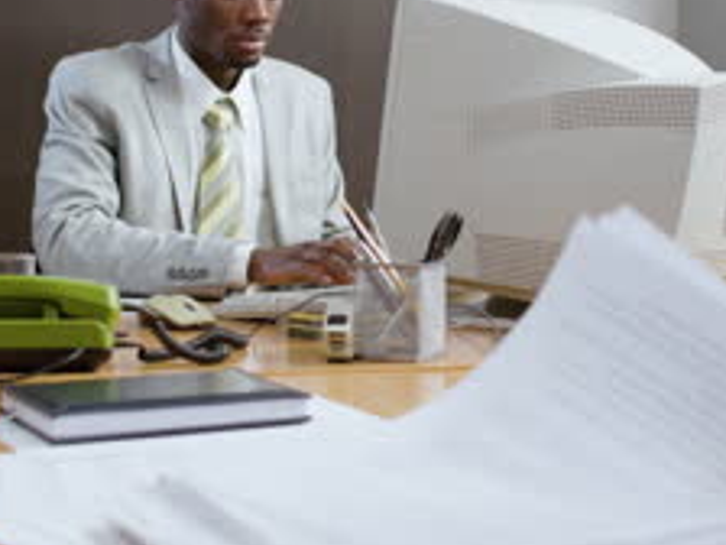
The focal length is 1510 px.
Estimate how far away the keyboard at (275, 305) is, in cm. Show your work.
Endpoints: (221, 301), (348, 293)
Real size ≈ 17.0 cm
Apparent size = √((348 − 221)² + (301 − 293)²) = 127 px
Depth = focal length × real size / apparent size = 1510 × 17.0 / 127 = 202.1 cm
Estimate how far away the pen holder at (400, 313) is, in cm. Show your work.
Endpoints: (399, 265), (399, 361)
Real size ≈ 10.6 cm
Apparent size = 361 − 265 = 96 px
Depth = focal length × real size / apparent size = 1510 × 10.6 / 96 = 166.7 cm
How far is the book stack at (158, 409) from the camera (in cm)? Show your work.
Endpoints: (3, 415), (308, 393)
Real size ≈ 24.8 cm
Apparent size = √((308 − 3)² + (415 − 393)²) = 306 px
Depth = focal length × real size / apparent size = 1510 × 24.8 / 306 = 122.4 cm
